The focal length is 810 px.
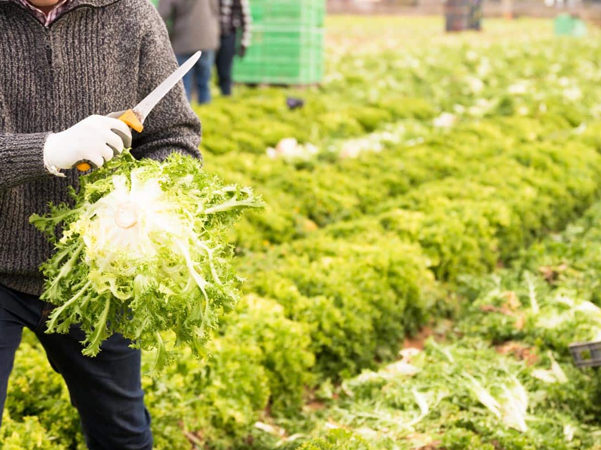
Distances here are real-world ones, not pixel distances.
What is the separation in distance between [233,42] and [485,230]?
8257mm

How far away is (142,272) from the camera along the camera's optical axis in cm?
264

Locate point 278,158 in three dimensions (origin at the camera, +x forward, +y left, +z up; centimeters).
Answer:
(1030, 27, 85)

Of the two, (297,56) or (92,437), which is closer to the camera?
(92,437)

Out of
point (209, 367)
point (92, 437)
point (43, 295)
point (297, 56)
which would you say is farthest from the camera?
point (297, 56)

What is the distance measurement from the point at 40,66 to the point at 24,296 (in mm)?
799

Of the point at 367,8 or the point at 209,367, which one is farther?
the point at 367,8

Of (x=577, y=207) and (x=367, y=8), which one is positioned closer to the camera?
(x=577, y=207)

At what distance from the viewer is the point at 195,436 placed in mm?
4741

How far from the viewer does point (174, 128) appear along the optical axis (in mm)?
3066

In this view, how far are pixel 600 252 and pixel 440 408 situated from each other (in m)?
2.85

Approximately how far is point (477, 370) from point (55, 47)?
3.45m

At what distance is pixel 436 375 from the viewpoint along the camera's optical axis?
203 inches

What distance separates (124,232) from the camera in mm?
2650

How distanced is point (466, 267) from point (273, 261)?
1.71 metres

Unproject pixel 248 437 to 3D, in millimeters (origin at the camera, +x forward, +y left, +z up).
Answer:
(5045, 311, -1286)

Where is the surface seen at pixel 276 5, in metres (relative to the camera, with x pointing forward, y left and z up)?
(16.58, 0.49, 4.55)

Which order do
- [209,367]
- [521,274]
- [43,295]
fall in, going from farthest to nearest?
[521,274]
[209,367]
[43,295]

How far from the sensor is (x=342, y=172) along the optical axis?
366 inches

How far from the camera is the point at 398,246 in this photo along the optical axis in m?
6.54

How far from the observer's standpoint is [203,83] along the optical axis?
43.3 ft

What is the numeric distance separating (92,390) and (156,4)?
14.4 m

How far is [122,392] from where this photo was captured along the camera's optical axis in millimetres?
3146
